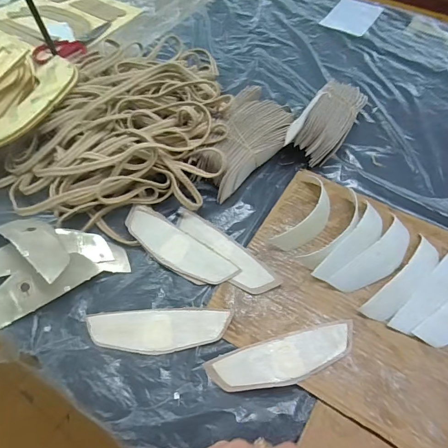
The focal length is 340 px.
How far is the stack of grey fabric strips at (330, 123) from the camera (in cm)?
55.0
